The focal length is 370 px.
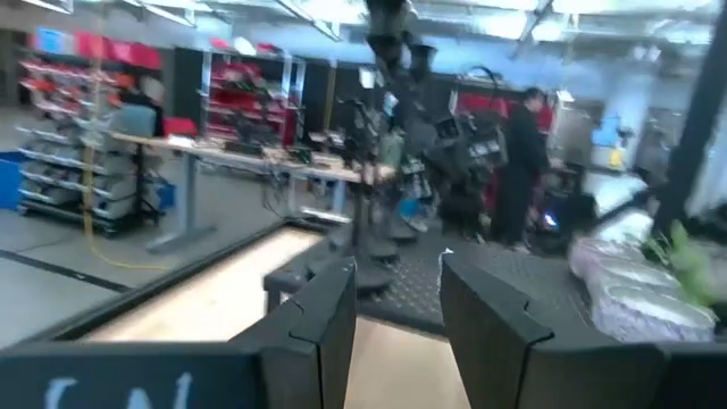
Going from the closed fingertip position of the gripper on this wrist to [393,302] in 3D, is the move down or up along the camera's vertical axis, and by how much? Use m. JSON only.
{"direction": "down", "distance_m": 0.051}

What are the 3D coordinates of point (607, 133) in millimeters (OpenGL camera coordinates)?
(2347, 727, -3557)

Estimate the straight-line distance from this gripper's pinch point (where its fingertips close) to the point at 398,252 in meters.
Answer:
0.244

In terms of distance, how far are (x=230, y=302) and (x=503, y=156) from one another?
0.441 m

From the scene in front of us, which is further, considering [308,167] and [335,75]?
[335,75]

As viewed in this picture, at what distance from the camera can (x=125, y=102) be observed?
2341mm

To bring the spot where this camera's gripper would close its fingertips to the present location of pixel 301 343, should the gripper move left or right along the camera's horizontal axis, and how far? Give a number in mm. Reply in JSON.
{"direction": "left", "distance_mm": 20}

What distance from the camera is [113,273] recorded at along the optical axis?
2.188 m

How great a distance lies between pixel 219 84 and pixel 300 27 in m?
1.173

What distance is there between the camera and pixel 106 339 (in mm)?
370

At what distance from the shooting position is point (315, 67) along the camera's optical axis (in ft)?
13.565

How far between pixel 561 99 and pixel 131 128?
3832 mm

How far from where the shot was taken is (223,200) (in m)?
3.766

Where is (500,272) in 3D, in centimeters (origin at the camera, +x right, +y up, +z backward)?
(13.0, -6.2, -35.8)

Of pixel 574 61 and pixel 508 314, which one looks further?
pixel 574 61

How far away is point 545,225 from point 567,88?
1.501 m

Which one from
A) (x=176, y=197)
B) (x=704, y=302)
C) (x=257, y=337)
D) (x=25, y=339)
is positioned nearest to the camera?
(x=257, y=337)

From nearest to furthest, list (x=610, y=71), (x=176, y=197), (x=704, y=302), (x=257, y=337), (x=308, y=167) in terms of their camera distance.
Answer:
(x=257, y=337)
(x=704, y=302)
(x=308, y=167)
(x=176, y=197)
(x=610, y=71)

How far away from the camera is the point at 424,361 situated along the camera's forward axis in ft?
1.367

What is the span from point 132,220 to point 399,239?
3002mm

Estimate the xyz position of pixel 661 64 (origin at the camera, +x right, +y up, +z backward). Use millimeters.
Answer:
(2851, 1390, -3515)

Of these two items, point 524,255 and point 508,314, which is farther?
point 524,255

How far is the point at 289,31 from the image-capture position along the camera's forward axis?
4.315 m

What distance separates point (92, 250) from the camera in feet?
7.904

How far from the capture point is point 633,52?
11.739 ft

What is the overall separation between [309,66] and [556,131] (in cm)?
271.3

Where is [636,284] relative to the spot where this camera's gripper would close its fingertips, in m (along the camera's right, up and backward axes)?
(0.196, -0.039, -0.168)
